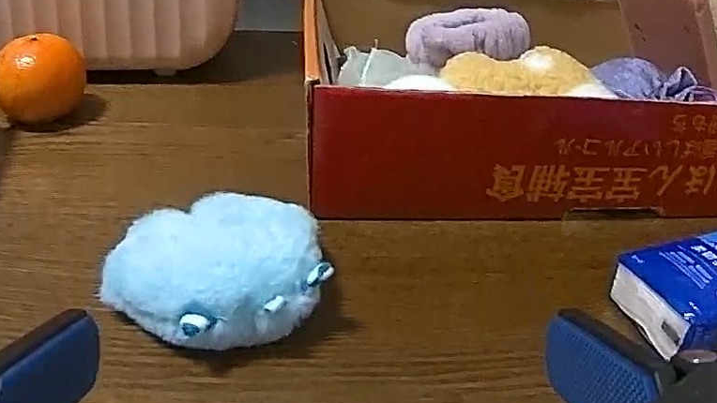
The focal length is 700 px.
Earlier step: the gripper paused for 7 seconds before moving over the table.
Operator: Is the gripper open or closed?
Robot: The gripper is open.
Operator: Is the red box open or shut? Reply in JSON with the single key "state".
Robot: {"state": "open"}
Operator: Give an estimate of the distance between the purple scrunchie at (x=467, y=33) and the red cardboard box at (x=573, y=159).
Robot: roughly 16 centimeters
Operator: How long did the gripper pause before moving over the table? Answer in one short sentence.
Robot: It paused for 7 seconds.
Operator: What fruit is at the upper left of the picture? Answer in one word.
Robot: Orange
Operator: How broad is the fluffy light-blue plush at (x=217, y=274)?
Robot: roughly 9 centimeters
